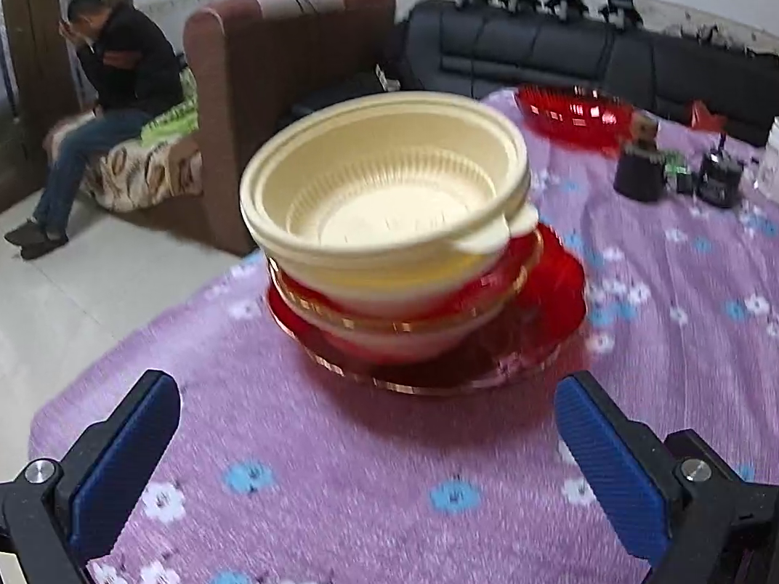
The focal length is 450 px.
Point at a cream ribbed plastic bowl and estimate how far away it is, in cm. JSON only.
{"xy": [380, 192], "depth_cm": 27.8}
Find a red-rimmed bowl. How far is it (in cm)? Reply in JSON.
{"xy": [586, 110], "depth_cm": 64.2}
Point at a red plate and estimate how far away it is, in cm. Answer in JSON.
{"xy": [530, 333], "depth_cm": 26.9}
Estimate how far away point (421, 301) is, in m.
0.21
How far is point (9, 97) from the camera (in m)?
2.03
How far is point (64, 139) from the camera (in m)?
1.70
